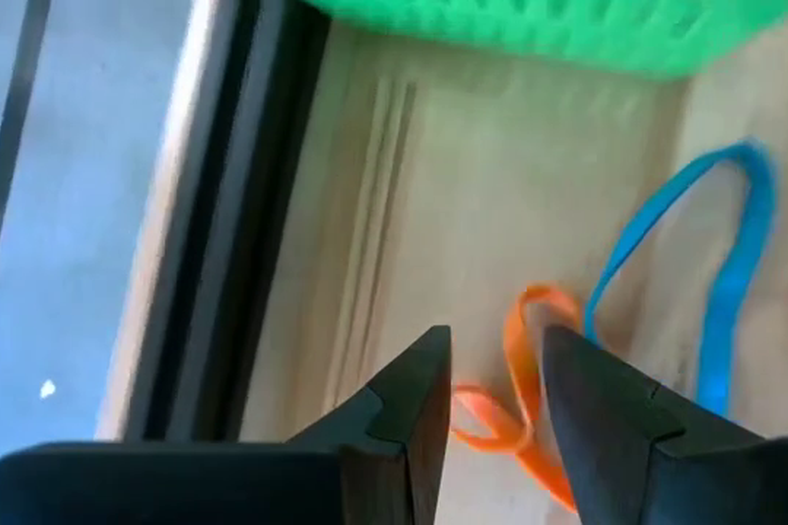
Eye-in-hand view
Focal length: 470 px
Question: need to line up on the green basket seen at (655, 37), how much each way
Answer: 2.8 centimeters right, 6.6 centimeters up

